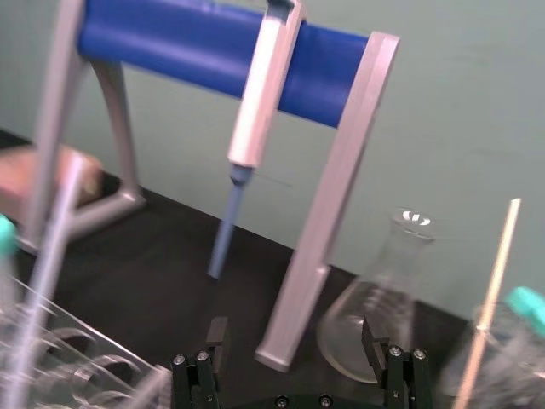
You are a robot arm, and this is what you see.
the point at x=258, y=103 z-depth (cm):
23.5
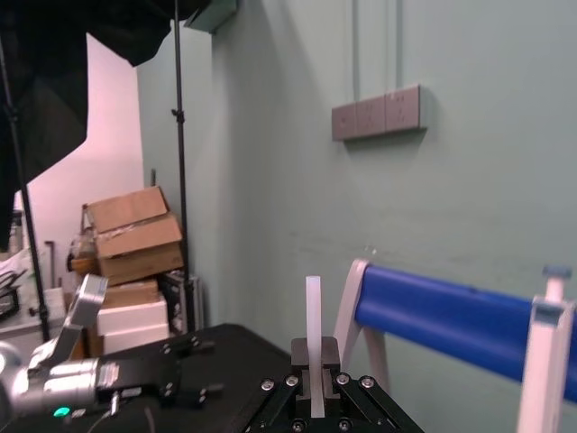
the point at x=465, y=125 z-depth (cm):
69.2
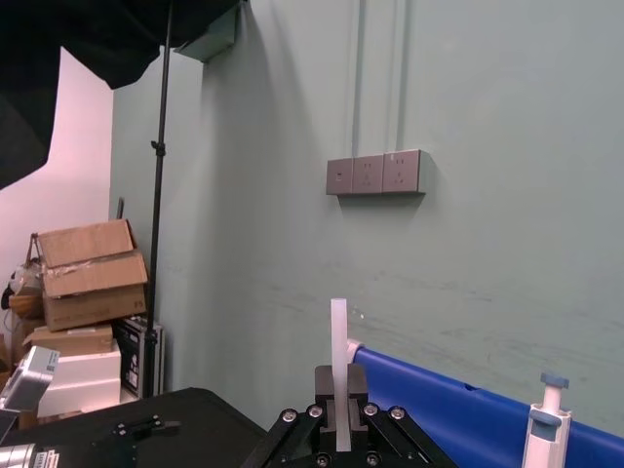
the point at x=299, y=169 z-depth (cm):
107.7
